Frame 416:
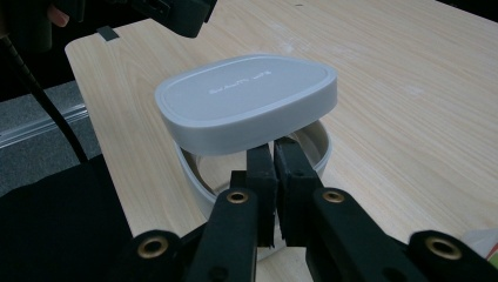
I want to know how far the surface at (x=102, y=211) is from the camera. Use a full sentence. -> The surface at (x=102, y=211) sits 275 mm from the camera.
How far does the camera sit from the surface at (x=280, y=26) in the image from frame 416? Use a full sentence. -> The distance from the camera to the surface at (x=280, y=26) in the image from frame 416 is 409 mm.
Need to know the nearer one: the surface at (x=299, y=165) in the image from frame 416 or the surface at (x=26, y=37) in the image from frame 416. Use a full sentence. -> Between the surface at (x=299, y=165) in the image from frame 416 and the surface at (x=26, y=37) in the image from frame 416, the one more in the foreground is the surface at (x=299, y=165) in the image from frame 416.
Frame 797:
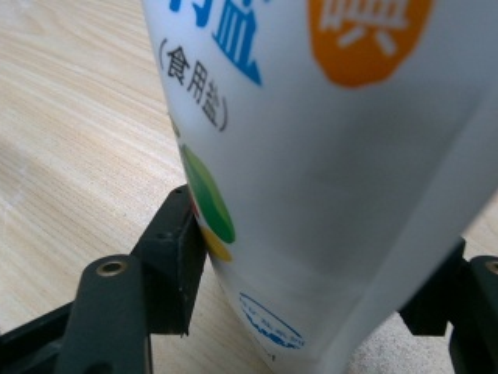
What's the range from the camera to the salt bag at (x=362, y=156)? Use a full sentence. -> Along the camera's viewing axis, the salt bag at (x=362, y=156) is 45 mm out.
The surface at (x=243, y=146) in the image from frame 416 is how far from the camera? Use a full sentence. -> Seen from the camera, the surface at (x=243, y=146) in the image from frame 416 lies at a depth of 89 mm.
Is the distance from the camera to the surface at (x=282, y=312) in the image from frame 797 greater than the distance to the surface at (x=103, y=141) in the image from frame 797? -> no
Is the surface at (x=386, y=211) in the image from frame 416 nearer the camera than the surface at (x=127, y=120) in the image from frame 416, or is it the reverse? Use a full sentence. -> Between the surface at (x=386, y=211) in the image from frame 416 and the surface at (x=127, y=120) in the image from frame 416, the one more in the foreground is the surface at (x=386, y=211) in the image from frame 416.
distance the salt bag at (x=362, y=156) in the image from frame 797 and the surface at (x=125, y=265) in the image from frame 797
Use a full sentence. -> A string stretched from the salt bag at (x=362, y=156) in the image from frame 797 to the surface at (x=125, y=265) in the image from frame 797 would measure 50 mm.
